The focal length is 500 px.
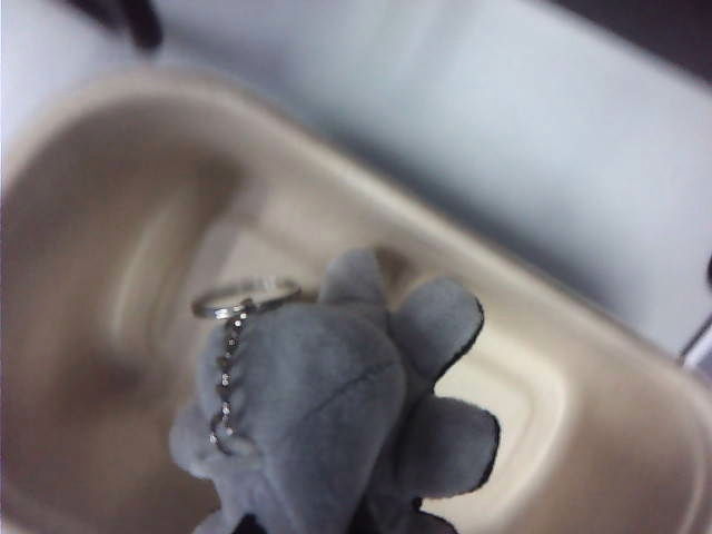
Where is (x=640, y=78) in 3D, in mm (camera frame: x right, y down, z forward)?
(82, -55, 150)

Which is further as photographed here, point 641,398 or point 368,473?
point 641,398

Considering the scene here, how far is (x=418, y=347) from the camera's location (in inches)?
4.68

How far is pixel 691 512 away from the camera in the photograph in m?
0.133

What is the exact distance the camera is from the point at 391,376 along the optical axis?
96mm

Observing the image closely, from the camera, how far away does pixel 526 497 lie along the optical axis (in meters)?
0.174

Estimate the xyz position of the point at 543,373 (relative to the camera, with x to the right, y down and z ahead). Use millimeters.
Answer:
(60, 36, 168)

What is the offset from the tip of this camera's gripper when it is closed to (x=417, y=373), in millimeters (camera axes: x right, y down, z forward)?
(22, -13, 20)

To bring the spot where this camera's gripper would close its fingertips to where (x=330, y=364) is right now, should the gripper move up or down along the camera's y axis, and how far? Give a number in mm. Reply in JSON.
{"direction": "up", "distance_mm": 19}

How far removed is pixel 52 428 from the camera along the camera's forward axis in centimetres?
12.9

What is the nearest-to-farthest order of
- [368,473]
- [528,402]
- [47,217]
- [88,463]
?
[368,473]
[47,217]
[88,463]
[528,402]

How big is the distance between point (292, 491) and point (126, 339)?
0.094 meters

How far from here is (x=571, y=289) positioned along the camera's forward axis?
0.534 feet

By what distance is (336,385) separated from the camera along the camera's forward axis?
0.295 ft

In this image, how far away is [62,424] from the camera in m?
0.133

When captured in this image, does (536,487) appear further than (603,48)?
Yes

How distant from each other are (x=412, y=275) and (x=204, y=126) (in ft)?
0.235

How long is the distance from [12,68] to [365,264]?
0.371 ft

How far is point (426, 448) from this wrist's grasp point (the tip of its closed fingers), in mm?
24

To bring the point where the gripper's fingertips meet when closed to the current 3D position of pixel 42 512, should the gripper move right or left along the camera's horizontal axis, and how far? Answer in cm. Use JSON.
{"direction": "left", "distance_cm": 6.6}

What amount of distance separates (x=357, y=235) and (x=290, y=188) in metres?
0.024

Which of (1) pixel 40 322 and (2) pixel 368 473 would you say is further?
(1) pixel 40 322

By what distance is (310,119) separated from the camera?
0.147 metres

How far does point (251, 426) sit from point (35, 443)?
0.238ft

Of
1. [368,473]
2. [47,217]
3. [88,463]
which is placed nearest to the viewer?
[368,473]

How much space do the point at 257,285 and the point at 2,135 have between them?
0.084 metres

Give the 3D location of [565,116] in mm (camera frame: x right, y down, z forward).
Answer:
(61, -44, 151)
